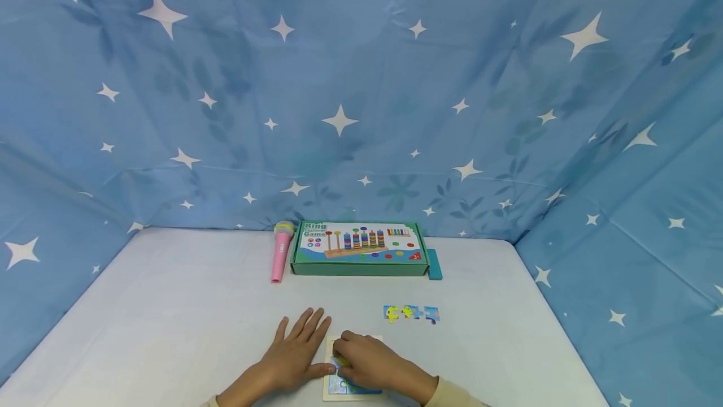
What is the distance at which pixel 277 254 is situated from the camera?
2.064 feet

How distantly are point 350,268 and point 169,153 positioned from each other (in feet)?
1.531

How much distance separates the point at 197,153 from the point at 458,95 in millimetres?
518

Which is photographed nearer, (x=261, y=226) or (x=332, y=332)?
(x=332, y=332)

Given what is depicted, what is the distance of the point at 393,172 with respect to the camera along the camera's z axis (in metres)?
0.583

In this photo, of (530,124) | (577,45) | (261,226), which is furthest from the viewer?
(261,226)

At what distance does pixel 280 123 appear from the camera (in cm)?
47.6

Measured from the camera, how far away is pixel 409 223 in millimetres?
709

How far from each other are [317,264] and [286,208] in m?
0.174

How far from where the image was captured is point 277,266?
2.020ft

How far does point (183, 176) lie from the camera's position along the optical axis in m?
0.588

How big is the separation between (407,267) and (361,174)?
266 mm

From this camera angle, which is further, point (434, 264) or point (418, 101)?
point (434, 264)

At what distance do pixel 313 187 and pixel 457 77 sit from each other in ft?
1.248

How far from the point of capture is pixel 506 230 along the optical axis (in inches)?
28.20

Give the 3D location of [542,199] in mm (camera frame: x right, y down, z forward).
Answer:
(426, -11, 611)

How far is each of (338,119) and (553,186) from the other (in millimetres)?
498

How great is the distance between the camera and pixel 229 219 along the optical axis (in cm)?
69.1

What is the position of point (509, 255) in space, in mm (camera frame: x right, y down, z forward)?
(404, 152, 704)

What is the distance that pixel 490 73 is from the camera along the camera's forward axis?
1.410 feet

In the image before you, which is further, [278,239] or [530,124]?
[278,239]

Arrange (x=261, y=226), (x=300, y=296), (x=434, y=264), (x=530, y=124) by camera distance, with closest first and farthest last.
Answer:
1. (x=530, y=124)
2. (x=300, y=296)
3. (x=434, y=264)
4. (x=261, y=226)

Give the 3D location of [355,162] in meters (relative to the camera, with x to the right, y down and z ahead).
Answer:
(-0.002, -0.096, 0.556)
